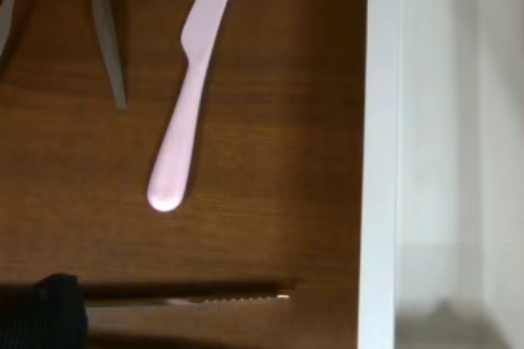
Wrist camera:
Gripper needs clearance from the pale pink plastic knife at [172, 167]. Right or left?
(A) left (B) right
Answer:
B
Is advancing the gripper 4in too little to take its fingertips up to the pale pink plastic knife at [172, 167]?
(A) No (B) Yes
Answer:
B
